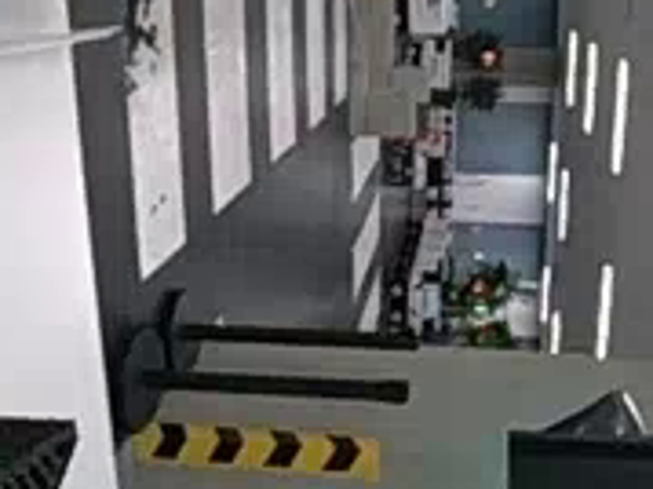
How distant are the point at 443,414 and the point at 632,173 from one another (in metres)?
5.705

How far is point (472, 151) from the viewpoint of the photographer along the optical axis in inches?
472.22

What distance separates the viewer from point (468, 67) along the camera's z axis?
11747 mm

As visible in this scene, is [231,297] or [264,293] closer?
[231,297]

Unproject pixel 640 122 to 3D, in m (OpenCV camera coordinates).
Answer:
(3.072, -1.195, 7.464)

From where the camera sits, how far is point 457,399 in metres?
2.849

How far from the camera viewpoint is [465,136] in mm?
11981

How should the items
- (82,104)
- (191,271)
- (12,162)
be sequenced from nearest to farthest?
(12,162) < (82,104) < (191,271)

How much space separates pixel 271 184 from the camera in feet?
14.031

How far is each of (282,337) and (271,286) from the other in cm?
149.9

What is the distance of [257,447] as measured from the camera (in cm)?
260.5

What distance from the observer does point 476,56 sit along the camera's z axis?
460.32 inches

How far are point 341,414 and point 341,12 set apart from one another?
4.061 meters

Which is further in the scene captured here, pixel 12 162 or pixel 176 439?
pixel 176 439

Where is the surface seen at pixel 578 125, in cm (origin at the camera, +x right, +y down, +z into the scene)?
(363.9, -171.4, 1109.1)

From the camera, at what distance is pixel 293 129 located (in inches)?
185.29

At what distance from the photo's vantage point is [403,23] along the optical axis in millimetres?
9135

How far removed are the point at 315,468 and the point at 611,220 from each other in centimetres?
692.4

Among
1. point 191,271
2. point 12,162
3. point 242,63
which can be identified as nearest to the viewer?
point 12,162

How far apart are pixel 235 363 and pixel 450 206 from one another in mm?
9216

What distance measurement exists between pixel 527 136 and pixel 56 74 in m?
11.728

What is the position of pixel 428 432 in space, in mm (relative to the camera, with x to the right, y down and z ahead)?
(342, 614, 2649)

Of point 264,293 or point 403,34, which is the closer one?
point 264,293
